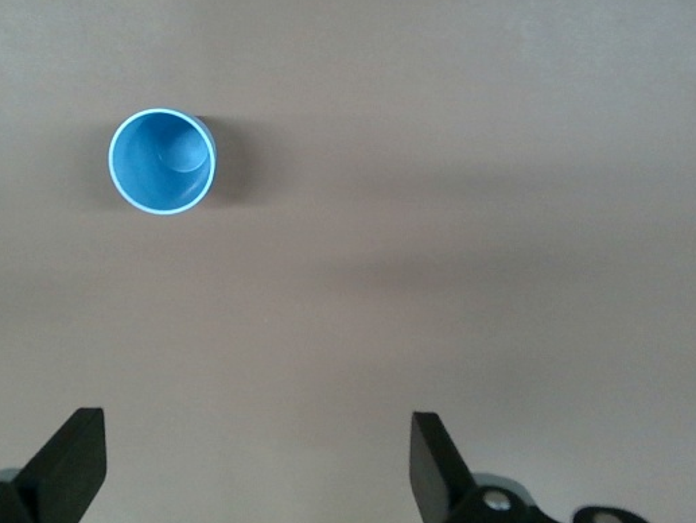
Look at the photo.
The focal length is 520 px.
Operator: Compute the distance from the fingertips to the cup. (Unit: mm) Tell me briefly.
Robot: My estimate: 364 mm.
